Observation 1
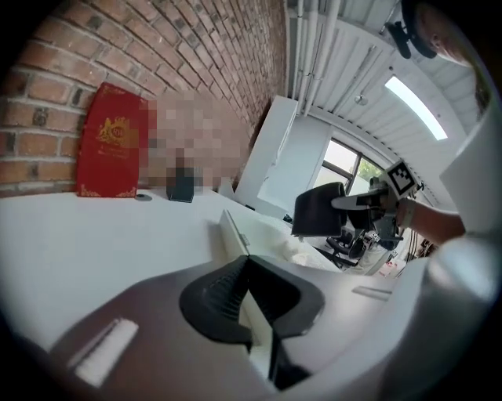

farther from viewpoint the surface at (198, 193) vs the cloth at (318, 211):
the surface at (198, 193)
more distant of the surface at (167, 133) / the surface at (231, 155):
the surface at (231, 155)
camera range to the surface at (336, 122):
77.7 in
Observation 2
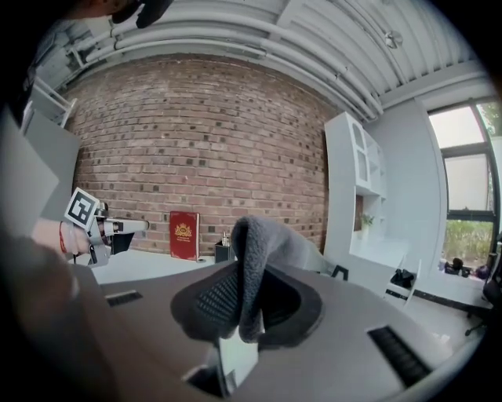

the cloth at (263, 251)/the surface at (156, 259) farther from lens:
the surface at (156, 259)
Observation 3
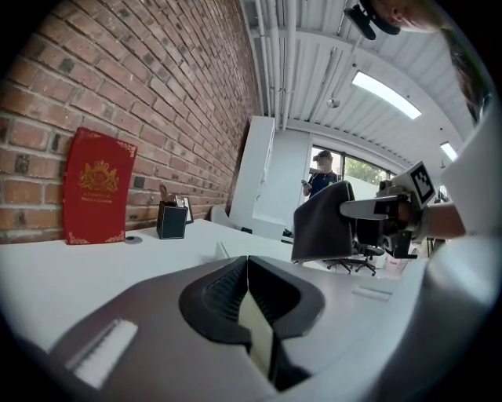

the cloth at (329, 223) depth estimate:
6.5 in
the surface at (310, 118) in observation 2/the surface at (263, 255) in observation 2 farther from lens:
the surface at (310, 118) in observation 2
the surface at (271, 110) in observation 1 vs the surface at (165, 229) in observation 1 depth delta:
34.8 in
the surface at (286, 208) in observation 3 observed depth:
97.1 in
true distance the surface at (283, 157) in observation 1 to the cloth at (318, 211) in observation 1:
92.8 in
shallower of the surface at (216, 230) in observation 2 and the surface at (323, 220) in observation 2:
the surface at (216, 230) in observation 2
